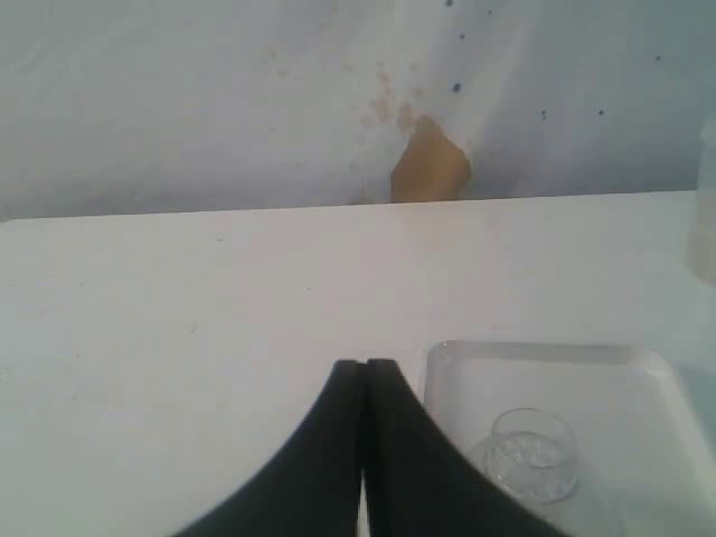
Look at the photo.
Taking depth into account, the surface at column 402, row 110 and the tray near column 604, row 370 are 37.3 cm apart.
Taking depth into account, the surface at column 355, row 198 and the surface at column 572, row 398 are 40.2 cm apart.
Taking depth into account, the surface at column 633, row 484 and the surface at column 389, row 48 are 47.7 cm apart.
